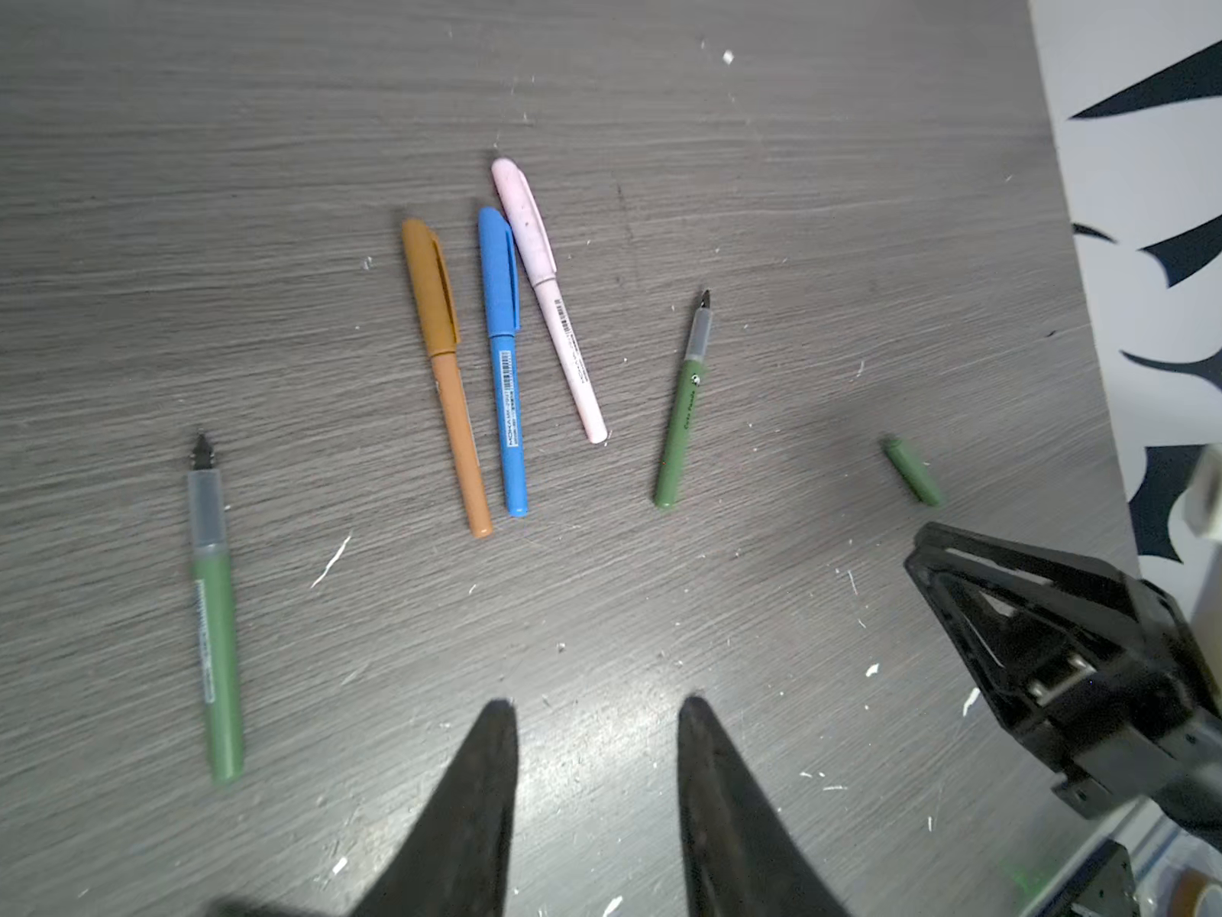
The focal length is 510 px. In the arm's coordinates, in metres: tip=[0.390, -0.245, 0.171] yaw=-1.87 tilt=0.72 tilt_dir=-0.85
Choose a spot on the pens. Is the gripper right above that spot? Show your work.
Pens: at (506, 372)
Going straight down, the gripper lands at: (449, 600)
Gap right in the picture ≈ 0.023 m
Gap up in the picture ≈ 0.099 m
Picture right, in the arm's axes = (cos(yaw), sin(yaw)) = (cos(-1.87), sin(-1.87)) = (-0.295, -0.956)
Picture up, in the arm's axes = (-sin(yaw), cos(yaw)) = (0.956, -0.295)
Move = gap right × picture right + gap up × picture up = 0.023 × (-0.295, -0.956) + 0.099 × (0.956, -0.295) = (0.088, -0.051) m
Goal = tip + move = (0.390, -0.245) + (0.088, -0.051) = (0.478, -0.296) m
Distance to move = √(0.088² + (-0.051)²) = 0.102 m
Lined up (within 0.02 m)? 0.102 ≥ 0.02, so no
